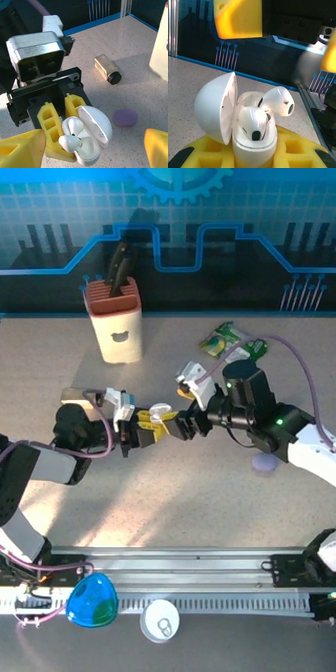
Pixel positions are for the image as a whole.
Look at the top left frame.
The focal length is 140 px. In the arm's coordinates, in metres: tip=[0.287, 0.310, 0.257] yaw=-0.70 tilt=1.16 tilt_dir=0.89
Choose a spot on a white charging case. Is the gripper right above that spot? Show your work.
White charging case: pixel (97, 131)
Where the gripper would land: (96, 150)
Error right in the picture: about 0.001 m
Error up in the picture: about 0.014 m
Picture right, in the arm's axes = (cos(yaw), sin(yaw)) = (cos(-0.70), sin(-0.70)) = (0.765, -0.644)
Picture up, in the arm's axes = (-sin(yaw), cos(yaw)) = (0.644, 0.765)
Move = error right * picture right + error up * picture up = 0.001 * (0.765, -0.644) + 0.014 * (0.644, 0.765) = (0.010, 0.010) m
New position = tip + move = (0.287, 0.310) + (0.010, 0.010) = (0.297, 0.320) m
Length of the move = sqrt(0.010^2 + 0.010^2) = 0.014 m
Lined up (within 0.02 m)? 0.014 < 0.02, so yes
